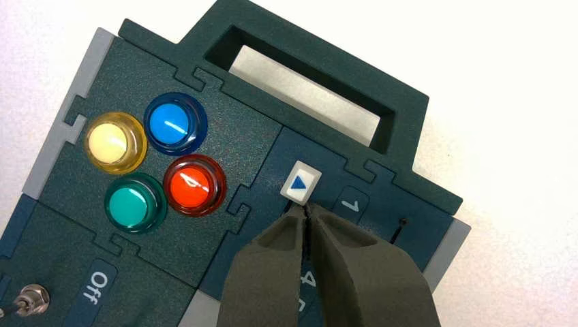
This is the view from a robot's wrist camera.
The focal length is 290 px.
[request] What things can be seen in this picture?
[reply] There is a dark board with a handle, four round coloured buttons, a small white piece with a blue triangle, a metal switch and dark gripper fingers on a pale surface.
[request] What's the z-distance of the carry handle located at (x=309, y=61) from the camera, in millimetres? A rough figure will do. Leave out the unit.
[reply] 147
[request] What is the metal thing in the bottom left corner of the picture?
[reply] It looks like a small metal toggle switch.
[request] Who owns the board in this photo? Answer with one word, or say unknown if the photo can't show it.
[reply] Unknown
[request] Roughly how far is the point located at (x=300, y=182) from the carry handle located at (x=309, y=61) in the actual scene, in millimetres? A rough figure will do. Leave out the unit.
[reply] 61
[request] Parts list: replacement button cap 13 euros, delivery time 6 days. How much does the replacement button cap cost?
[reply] The replacement button cap costs 13 euros.
